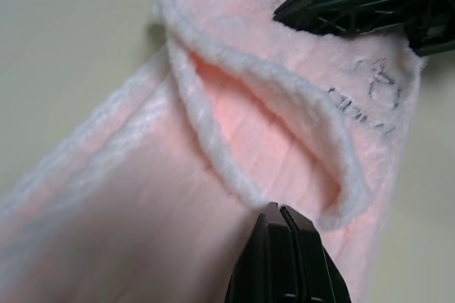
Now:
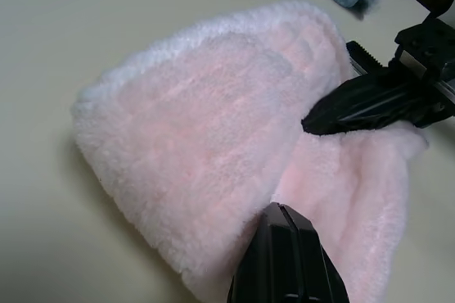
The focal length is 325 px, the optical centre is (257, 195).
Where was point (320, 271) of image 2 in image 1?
on the gripper
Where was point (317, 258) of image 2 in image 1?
on the gripper
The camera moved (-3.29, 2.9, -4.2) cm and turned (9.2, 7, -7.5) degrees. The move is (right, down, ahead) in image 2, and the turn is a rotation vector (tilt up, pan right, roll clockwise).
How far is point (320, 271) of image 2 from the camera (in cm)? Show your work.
Same point in image 1: it moves with the camera, so can't triangulate
Depth by eye ≈ 8.9 cm
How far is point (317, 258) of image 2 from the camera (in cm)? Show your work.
Same point in image 1: it moves with the camera, so can't triangulate
Depth by eye ≈ 9.3 cm
